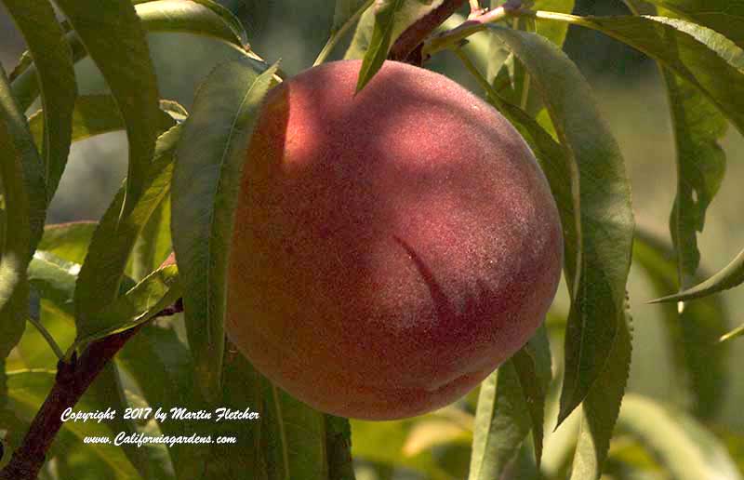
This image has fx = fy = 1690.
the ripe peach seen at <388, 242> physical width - 0.07 meters
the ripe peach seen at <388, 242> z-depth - 0.35 meters
